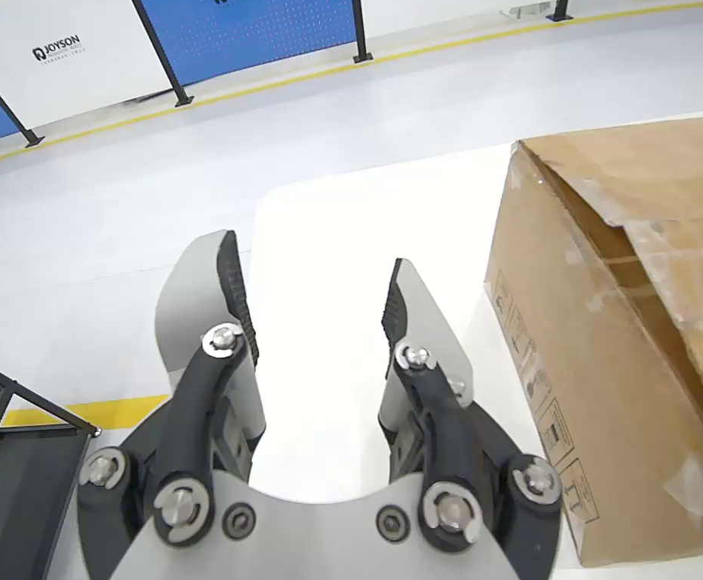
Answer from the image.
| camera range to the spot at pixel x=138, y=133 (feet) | 7.6 |
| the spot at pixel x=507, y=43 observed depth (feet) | 8.0 |
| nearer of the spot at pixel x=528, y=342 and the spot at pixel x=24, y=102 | spot at pixel x=528, y=342 |
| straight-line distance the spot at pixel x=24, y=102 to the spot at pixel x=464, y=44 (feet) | 11.0 |
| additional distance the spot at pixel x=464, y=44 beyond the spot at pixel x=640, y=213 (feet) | 7.7 |
